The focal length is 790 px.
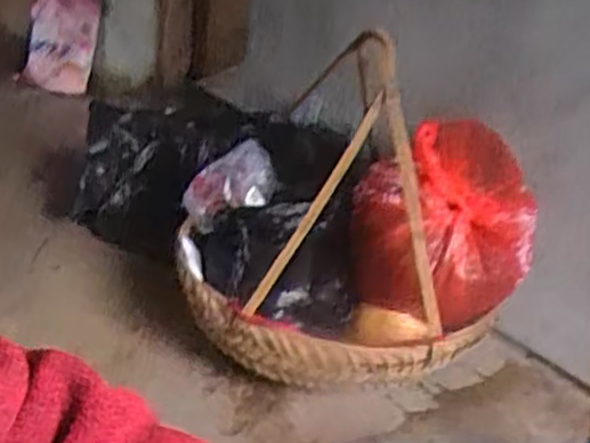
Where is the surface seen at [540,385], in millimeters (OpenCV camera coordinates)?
(354, 237, 1155)

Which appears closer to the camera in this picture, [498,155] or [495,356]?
[498,155]

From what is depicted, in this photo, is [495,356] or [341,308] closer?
[341,308]

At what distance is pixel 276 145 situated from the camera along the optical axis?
1248mm

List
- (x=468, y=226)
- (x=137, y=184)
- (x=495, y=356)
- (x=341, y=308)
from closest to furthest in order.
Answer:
1. (x=468, y=226)
2. (x=341, y=308)
3. (x=495, y=356)
4. (x=137, y=184)

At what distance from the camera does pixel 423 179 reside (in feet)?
3.402

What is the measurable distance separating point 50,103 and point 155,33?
0.420 meters

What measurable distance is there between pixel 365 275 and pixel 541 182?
270mm

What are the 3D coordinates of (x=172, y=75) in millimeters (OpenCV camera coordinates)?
(-356, -424, 2301)

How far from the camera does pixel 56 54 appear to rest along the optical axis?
224.6 cm

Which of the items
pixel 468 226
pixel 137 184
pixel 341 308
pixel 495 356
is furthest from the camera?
pixel 137 184

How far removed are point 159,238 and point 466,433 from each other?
2.038ft

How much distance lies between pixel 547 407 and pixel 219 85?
1.804 meters

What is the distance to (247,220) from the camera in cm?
107.6

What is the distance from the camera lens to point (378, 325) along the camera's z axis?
1.039m

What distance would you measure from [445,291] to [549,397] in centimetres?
27.9

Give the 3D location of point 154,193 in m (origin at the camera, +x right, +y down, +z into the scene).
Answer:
(-0.254, -0.051, 1.427)

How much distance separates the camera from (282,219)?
3.384 feet

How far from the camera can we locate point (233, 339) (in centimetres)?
100.3

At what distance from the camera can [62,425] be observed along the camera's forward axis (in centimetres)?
25.5

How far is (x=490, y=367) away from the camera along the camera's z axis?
1.174m

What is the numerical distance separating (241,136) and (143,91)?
1189 millimetres

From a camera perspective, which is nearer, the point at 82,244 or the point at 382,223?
the point at 382,223
